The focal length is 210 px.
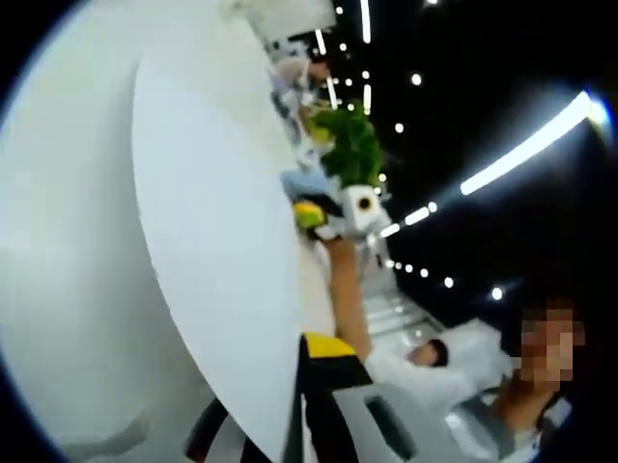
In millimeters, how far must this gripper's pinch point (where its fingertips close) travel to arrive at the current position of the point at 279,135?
362

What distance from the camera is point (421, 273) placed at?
4.769 m

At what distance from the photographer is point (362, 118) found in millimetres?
516

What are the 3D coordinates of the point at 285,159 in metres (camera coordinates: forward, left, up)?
(0.369, 0.040, 0.152)

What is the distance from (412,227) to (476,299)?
8.219 feet

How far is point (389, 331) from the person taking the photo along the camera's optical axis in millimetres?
4687

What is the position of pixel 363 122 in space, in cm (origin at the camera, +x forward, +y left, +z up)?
(51.8, -16.7, 34.5)

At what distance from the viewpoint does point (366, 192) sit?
1.100 feet

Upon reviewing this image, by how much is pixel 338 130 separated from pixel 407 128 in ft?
12.979

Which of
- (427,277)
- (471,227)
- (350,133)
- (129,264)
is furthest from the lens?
(427,277)

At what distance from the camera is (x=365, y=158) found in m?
0.588

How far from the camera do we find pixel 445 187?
9.718 feet

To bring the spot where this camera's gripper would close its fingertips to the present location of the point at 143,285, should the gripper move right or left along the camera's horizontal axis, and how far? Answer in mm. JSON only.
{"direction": "left", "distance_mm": 51}

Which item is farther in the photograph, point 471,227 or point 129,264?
point 471,227

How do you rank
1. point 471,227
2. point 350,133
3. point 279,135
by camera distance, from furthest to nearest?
point 471,227 > point 350,133 > point 279,135

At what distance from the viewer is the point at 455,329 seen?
227.4cm

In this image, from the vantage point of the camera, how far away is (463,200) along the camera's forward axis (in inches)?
102.47

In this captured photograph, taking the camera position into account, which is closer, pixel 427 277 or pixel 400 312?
pixel 427 277

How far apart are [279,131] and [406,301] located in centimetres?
613.7

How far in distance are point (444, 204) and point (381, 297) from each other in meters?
3.553

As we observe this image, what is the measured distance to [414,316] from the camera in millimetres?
4749

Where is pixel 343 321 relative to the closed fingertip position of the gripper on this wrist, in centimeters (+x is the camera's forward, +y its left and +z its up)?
(28.0, -7.9, -12.2)

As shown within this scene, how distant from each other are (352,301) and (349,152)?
395 mm

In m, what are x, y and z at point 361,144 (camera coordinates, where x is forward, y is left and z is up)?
(0.547, -0.162, 0.282)

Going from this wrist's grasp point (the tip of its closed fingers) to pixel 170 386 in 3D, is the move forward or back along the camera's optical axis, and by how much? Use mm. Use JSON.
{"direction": "back", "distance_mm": 80}

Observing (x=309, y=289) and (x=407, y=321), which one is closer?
(x=309, y=289)

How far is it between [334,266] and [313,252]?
0.091m
